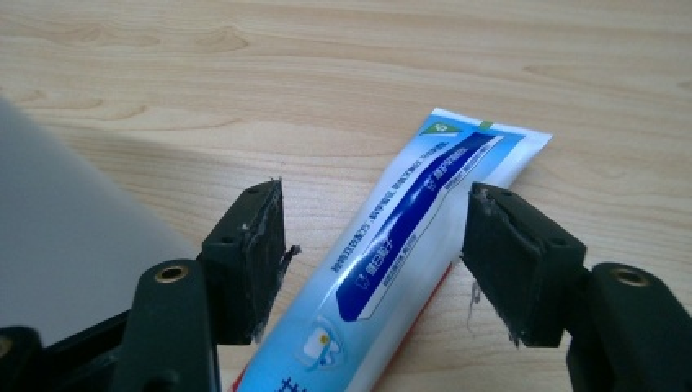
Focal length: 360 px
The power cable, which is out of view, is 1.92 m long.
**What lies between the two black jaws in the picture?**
A squeezable tube, probably toothpaste

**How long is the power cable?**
1.92 m

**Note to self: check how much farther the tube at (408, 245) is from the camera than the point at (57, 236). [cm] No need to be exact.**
Close to 5 centimeters.

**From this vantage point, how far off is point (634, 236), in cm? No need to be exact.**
15 centimeters, roughly.

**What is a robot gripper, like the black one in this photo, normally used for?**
It is used for grasping and holding objects.

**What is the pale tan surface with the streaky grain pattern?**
A wood-grain tabletop

